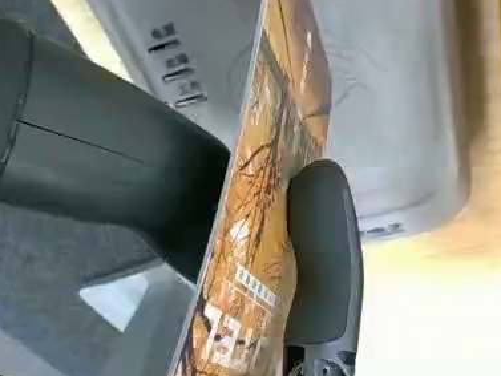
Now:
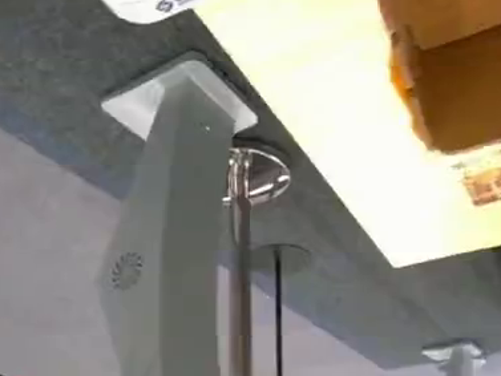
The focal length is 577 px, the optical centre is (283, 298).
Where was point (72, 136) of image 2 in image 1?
[41, 318]
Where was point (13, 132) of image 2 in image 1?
out of view
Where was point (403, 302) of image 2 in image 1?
out of view
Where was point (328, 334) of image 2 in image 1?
out of view
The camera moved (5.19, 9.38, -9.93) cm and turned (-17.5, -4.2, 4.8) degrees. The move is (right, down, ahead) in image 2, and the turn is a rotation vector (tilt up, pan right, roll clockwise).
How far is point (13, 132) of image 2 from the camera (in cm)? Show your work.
Same point in image 1: out of view, so can't triangulate
Estimated depth ≈ 159.4 cm
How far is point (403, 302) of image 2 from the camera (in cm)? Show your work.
Same point in image 1: out of view, so can't triangulate
Estimated depth ≈ 291.3 cm
